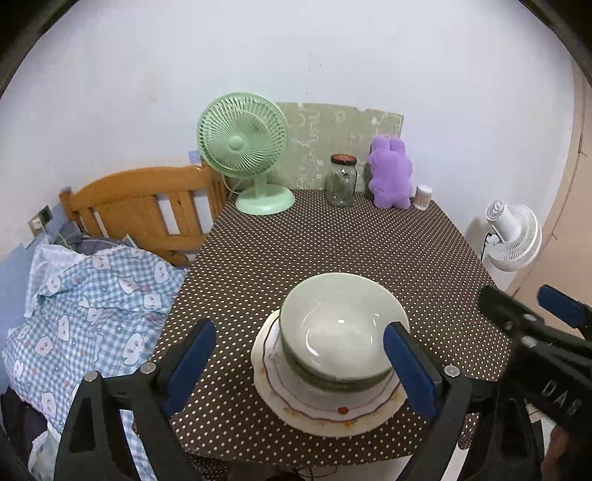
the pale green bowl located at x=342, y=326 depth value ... 9.1 inches.
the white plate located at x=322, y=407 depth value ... 8.1 inches.
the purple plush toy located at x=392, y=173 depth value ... 22.8 inches.
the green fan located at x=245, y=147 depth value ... 17.1 inches.
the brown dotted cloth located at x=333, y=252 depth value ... 18.9 inches.
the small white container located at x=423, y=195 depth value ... 24.1 inches.
